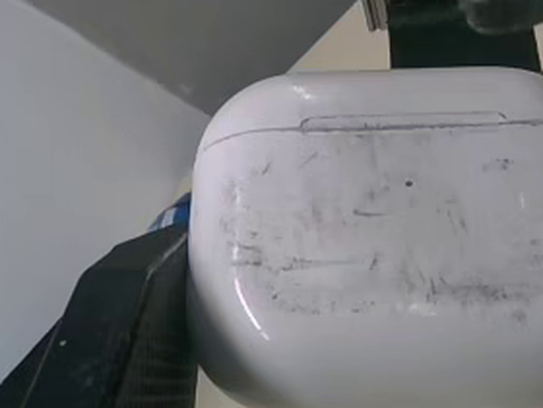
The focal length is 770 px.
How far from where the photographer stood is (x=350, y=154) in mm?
88

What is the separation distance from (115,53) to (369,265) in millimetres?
797

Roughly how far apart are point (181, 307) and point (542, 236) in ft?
0.137

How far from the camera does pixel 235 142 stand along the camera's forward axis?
0.092 meters

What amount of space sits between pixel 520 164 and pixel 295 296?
0.098 feet

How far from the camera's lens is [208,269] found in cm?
8.7

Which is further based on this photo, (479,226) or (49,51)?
(49,51)

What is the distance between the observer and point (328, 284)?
8.2 cm

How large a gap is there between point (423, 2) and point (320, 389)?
86 mm

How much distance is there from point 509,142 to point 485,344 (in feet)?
0.078

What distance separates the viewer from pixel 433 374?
0.081 meters

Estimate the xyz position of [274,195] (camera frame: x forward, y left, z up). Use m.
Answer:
(0.088, 0.000, 0.001)

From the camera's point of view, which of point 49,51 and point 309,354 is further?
point 49,51

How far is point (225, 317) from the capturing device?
8.5cm

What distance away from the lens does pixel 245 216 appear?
0.087 m

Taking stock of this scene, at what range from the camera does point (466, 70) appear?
95 millimetres

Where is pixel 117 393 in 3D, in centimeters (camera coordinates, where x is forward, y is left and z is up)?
(6.7, 1.3, -1.6)

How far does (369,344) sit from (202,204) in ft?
0.084

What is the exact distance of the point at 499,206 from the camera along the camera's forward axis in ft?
0.276

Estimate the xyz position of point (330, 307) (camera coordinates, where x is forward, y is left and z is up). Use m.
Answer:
(0.082, -0.006, -0.011)
